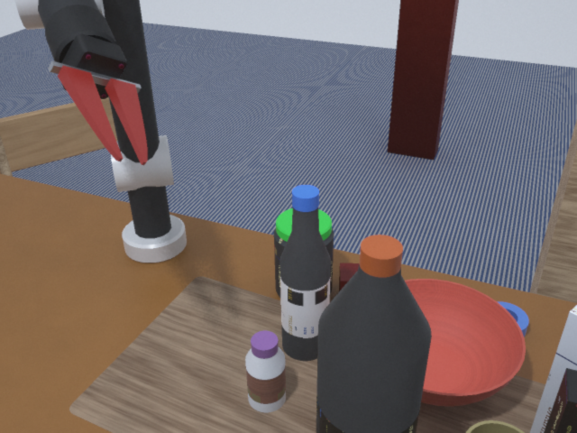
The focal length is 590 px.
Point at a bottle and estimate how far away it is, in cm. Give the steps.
Pixel: (265, 373)
Opposite edges: (246, 371), (285, 371)
Span in the image = 285 - 246 = 39 px
Real span ≈ 4.3 cm
Distance from the camera = focal length * real span / span in the image = 590 * 4.3 / 39 = 65.1 cm
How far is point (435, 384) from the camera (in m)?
0.701
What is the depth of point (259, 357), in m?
0.639
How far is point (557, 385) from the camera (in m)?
0.589
